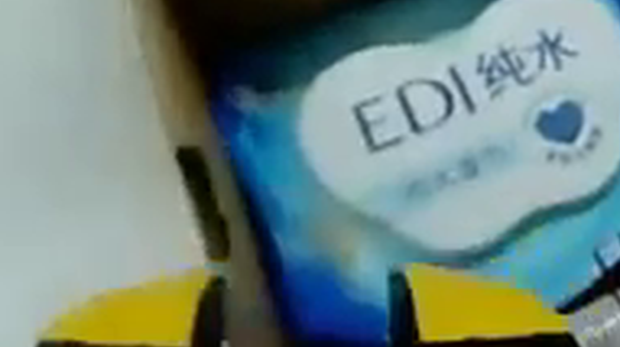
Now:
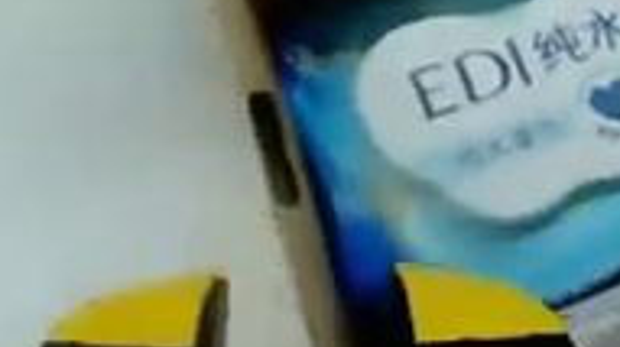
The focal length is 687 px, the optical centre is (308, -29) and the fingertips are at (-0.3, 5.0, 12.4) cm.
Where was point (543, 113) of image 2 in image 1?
[489, 140]
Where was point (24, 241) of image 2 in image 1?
out of view
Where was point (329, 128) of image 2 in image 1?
[272, 166]
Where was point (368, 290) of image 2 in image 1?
[317, 327]
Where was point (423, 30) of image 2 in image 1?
[365, 61]
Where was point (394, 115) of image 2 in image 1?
[338, 149]
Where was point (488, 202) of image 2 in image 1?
[437, 235]
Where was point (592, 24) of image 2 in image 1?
[537, 45]
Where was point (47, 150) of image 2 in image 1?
out of view
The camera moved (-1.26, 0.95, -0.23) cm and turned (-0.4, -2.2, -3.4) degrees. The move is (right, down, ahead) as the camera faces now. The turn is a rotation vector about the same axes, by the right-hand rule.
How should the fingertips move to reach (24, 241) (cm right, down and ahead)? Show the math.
Same point in image 1: out of view, so can't triangulate
Depth ~ 21.5 cm
Right of the camera ~ -10.1 cm
Down from the camera ~ 9.6 cm
From the fingertips = (right, down, depth) - fingertips = (-10.1, 9.6, 21.5) - (-0.3, 5.0, 12.4) = (-9.8, 4.6, 9.1) cm
Is that point where the fingertips would close? no
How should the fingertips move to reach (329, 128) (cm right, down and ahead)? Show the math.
Same point in image 1: (272, 166)
Lens distortion: small
Without the rotation = (272, 166) rotated by (0.4, 2.2, 3.4) degrees = (287, 159)
Parallax in x = 287 - 329 = -42 px
Pixels from centre = 287 - 308 = -21 px
Depth = (focal length * move right - pixels from centre * move ahead) / parallax = (687 * (-1.26) - (-21) * (-0.23)) / (-42) = (-865.62 - 4.83) / (-42) = -870.45 / (-42) = 20.7 cm
Right of the camera = (x - centre x) * depth / focal length = (329 - 308) * 20.7 / 687 = 0.6 cm
Down from the camera = (y - centre y) * depth / focal length = (128 - (-29)) * 20.7 / 687 = 4.7 cm
From the fingertips = (right, down, depth) - fingertips = (0.6, 4.7, 20.7) - (-0.3, 5.0, 12.4) = (0.9, -0.3, 8.3) cm
Is that point where the fingertips would close? no
